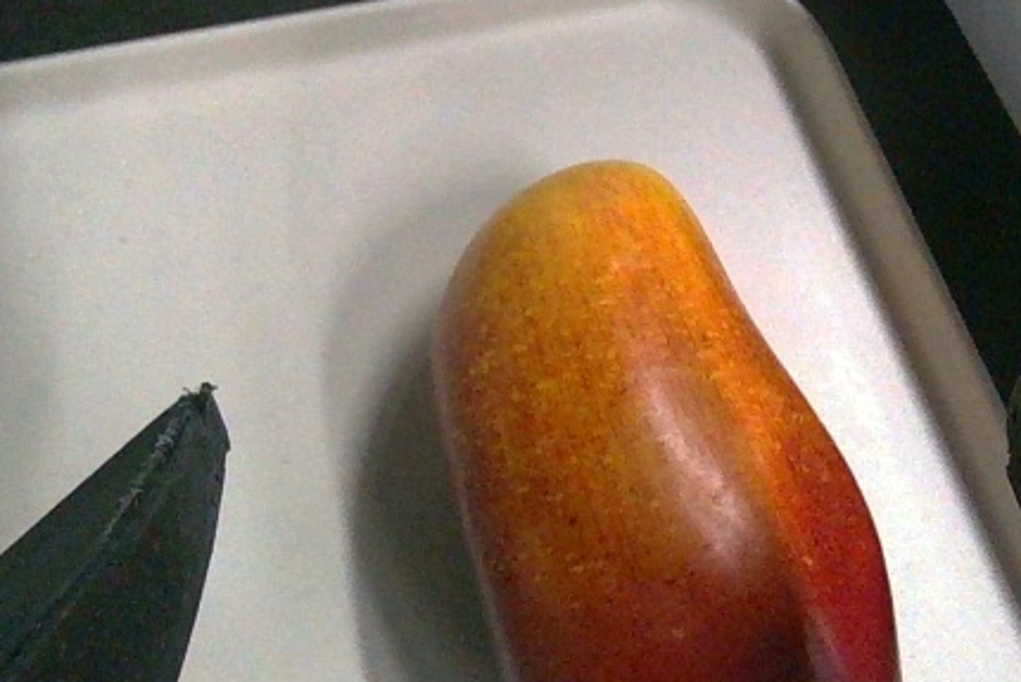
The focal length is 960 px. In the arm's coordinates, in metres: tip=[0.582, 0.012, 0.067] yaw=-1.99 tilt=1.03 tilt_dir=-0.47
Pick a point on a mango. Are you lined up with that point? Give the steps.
Mango: at (661, 483)
Where the gripper would land if lowered vertically: (585, 491)
Offset right in the picture ≈ 0.010 m
Offset up in the picture ≈ 0.000 m
Picture right, in the arm's axes = (cos(yaw), sin(yaw)) = (cos(-1.99), sin(-1.99)) = (-0.407, -0.913)
Picture up, in the arm's axes = (-sin(yaw), cos(yaw)) = (0.913, -0.407)
Move = offset right × picture right + offset up × picture up = 0.010 × (-0.407, -0.913) + 0.000 × (0.913, -0.407) = (-0.004, -0.009) m
New position = tip + move = (0.582, 0.012) + (-0.004, -0.009) = (0.578, 0.003) m
Distance to move = √((-0.004)² + (-0.009)²) = 0.010 m
Lined up (within 0.02 m)? 0.010 < 0.02, so yes
